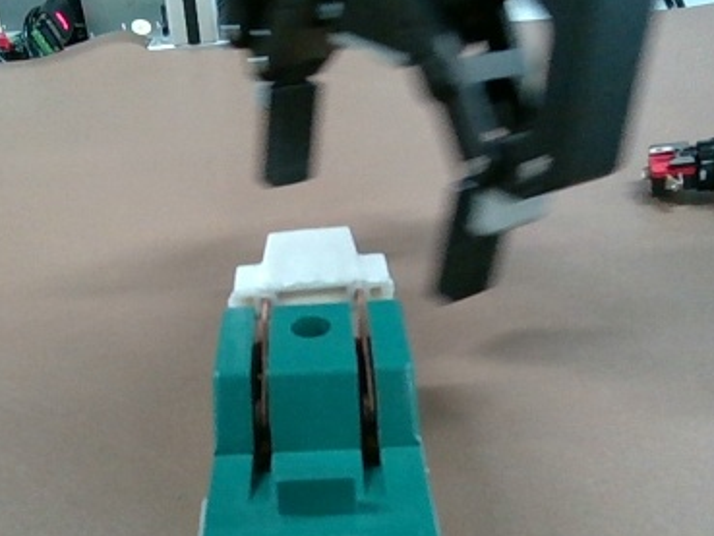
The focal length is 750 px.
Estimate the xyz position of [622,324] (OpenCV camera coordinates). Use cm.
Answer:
(8.6, 1.9, 25.0)

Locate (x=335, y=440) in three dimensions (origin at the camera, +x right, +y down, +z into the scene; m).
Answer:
(-0.004, 0.034, 0.145)

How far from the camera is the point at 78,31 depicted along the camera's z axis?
73.2cm

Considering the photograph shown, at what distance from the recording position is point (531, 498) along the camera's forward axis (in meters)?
0.181

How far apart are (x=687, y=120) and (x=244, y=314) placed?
0.346m

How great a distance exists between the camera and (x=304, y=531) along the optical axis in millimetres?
130

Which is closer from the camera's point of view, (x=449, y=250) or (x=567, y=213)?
(x=449, y=250)

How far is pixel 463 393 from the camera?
0.218 meters

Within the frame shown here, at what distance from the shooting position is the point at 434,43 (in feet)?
0.634

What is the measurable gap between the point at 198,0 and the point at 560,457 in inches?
20.88

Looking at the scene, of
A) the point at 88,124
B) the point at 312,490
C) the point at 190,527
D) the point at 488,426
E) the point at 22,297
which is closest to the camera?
the point at 312,490

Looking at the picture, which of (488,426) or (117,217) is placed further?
(117,217)

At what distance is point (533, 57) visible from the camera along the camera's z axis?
0.204m

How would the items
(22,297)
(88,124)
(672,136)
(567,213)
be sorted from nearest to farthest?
(22,297)
(567,213)
(672,136)
(88,124)

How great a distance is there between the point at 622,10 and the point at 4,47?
2.148 feet

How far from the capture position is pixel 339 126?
1.459ft

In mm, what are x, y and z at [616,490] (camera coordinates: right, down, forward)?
(63, 54, 183)

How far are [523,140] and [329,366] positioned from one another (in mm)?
83

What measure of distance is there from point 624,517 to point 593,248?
0.143 metres

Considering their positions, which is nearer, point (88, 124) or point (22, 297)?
point (22, 297)

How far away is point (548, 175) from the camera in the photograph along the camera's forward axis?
0.628 feet

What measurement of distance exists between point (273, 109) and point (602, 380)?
5.32 inches

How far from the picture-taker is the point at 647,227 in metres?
0.315
